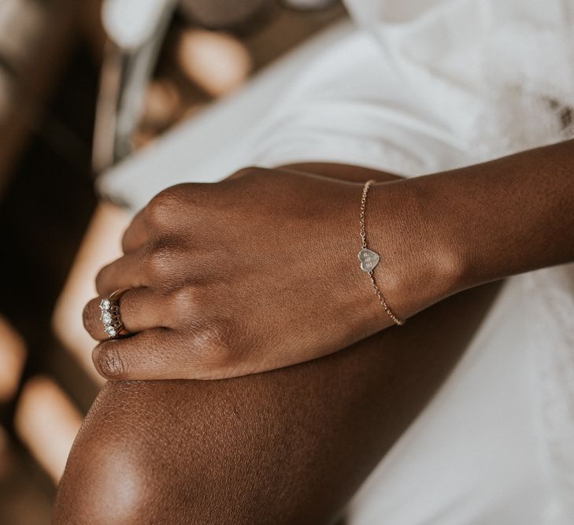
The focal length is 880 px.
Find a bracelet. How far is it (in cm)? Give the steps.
Position in the image: (372, 257)
Opposite edges: (364, 183), (396, 323)
Span in pixels = √((396 − 364)² + (323 − 183)²) = 144 px
Physical span ≈ 5.7 cm
Distance = focal length × physical span / span in pixels = 880 × 5.7 / 144 = 34.8 cm
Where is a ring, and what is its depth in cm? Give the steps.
Position in the image: (112, 315)
Opposite edges: (112, 292), (112, 338)
Span in pixels = 338 − 292 = 46 px
Physical span ≈ 1.9 cm
Distance = focal length × physical span / span in pixels = 880 × 1.9 / 46 = 36.3 cm
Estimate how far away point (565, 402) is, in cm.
38.7
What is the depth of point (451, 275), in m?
0.349
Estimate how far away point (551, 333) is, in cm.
39.7
